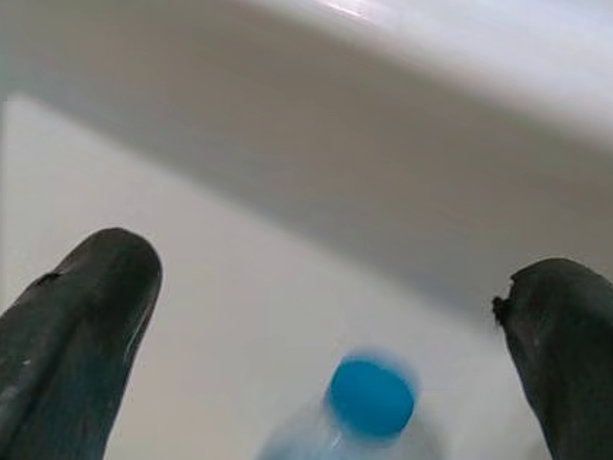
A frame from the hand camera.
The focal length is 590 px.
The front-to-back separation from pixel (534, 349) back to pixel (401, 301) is 13.7 cm.
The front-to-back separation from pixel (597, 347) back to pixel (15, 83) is 20.4 cm.
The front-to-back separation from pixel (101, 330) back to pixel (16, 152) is 22.4 cm.
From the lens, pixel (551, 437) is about 8.6 cm away.
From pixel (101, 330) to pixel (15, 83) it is 25.1 cm.
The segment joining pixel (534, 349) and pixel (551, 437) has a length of 1.4 cm.
